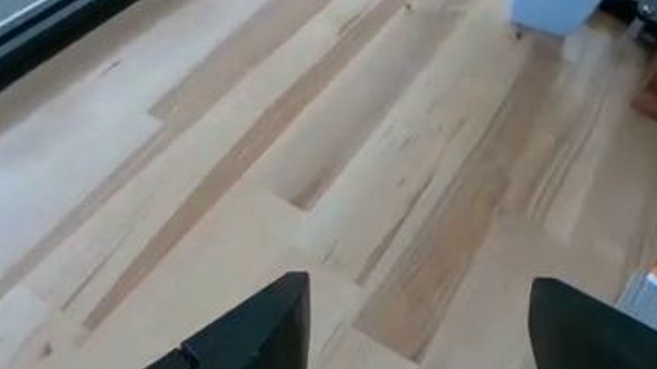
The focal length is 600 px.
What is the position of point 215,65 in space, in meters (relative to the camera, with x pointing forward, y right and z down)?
(0.388, -0.071, -0.075)

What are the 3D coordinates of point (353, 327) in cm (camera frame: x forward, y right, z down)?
(29.1, 1.3, 7.0)

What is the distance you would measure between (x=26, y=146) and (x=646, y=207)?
0.367m

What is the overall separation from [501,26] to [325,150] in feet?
0.659

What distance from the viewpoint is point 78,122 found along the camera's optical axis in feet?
1.131

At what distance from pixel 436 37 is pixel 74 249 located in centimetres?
28.4

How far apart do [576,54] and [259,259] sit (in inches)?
12.08

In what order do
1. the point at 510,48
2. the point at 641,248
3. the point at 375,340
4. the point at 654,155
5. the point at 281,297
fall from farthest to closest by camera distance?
the point at 510,48 → the point at 654,155 → the point at 641,248 → the point at 375,340 → the point at 281,297

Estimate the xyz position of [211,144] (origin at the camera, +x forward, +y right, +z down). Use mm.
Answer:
(349, -66, -22)

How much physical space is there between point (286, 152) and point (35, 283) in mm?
145

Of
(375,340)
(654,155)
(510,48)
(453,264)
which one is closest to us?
(375,340)

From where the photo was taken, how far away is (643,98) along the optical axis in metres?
0.418

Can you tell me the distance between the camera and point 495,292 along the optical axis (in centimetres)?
31.4

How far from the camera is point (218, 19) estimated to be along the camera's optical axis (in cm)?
41.6

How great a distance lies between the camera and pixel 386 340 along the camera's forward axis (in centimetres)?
28.9

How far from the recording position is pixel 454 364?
0.286m

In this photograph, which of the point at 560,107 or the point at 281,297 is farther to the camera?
the point at 560,107

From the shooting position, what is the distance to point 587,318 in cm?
8.3

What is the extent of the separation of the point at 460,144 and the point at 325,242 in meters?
0.118

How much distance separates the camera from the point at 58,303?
279mm

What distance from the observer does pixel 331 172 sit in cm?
34.8

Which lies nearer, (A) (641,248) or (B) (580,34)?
(A) (641,248)

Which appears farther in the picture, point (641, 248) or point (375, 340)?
point (641, 248)
